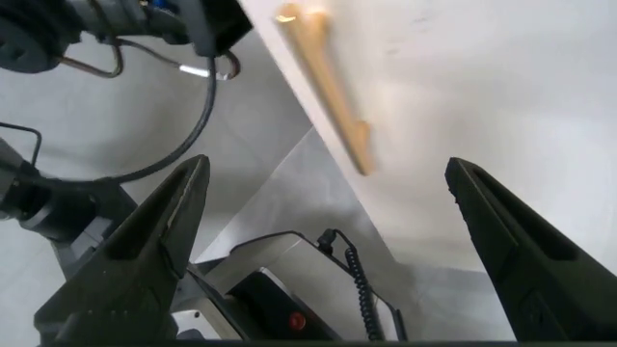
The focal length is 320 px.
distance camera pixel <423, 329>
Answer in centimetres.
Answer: 70.4
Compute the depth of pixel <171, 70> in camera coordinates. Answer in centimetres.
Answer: 79.7
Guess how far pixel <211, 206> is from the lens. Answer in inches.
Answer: 43.5
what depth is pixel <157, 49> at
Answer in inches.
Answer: 29.7
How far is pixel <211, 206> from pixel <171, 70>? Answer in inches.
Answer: 19.2
